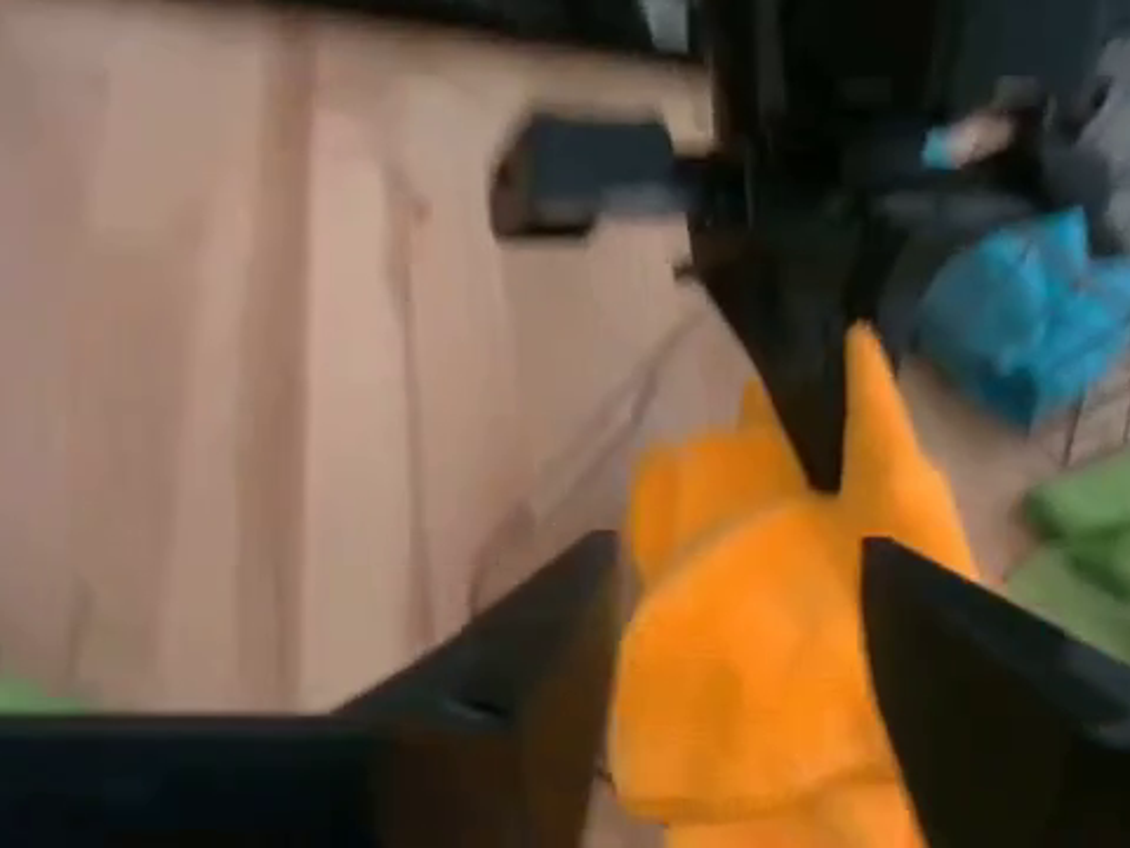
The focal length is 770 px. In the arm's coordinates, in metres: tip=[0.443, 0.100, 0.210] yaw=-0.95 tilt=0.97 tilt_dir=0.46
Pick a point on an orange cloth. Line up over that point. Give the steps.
Orange cloth: pixel (766, 637)
Spot straight below the gripper: (564, 789)
Error right in the picture: about 0.048 m
Error up in the picture: about 0.031 m
Picture right, in the arm's axes = (cos(yaw), sin(yaw)) = (cos(-0.95), sin(-0.95)) = (0.582, -0.813)
Picture up, in the arm's axes = (-sin(yaw), cos(yaw)) = (0.813, 0.582)
Move = error right * picture right + error up * picture up = 0.048 * (0.582, -0.813) + 0.031 * (0.813, 0.582) = (0.053, -0.021) m
Target = tip + move = (0.443, 0.100) + (0.053, -0.021) = (0.496, 0.079) m
Length of the move = sqrt(0.053^2 + (-0.021)^2) = 0.057 m
Lined up to begin with (within 0.02 m)? 0.057 >= 0.02, so no
